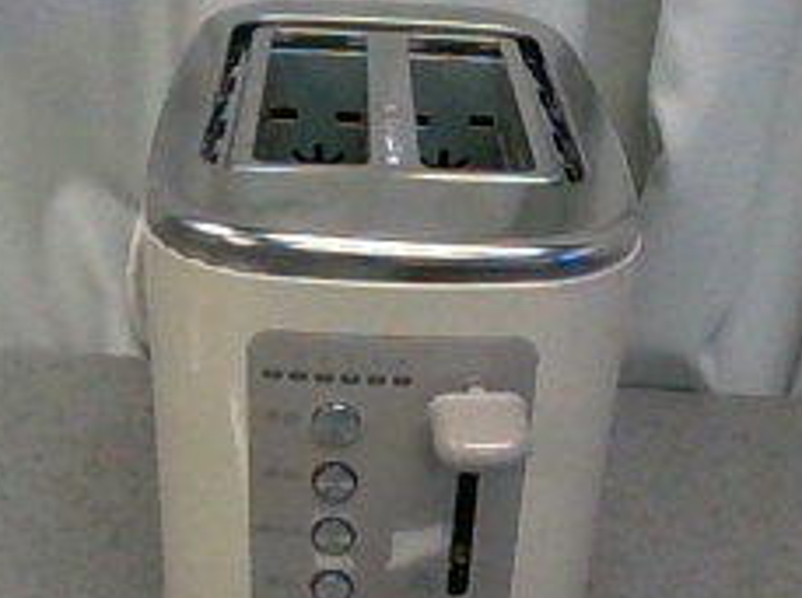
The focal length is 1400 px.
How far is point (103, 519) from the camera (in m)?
0.586
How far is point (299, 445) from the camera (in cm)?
41.9
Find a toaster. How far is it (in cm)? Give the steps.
Position in the image: (390, 236)
Edges: (148, 349), (621, 349)
Size in pixels = 621 - 148 = 473 px
True size: about 14.2 cm
Distance from the camera = focal length * true size / size in pixels = 1400 * 14.2 / 473 = 42.0 cm
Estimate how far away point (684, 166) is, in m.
0.620
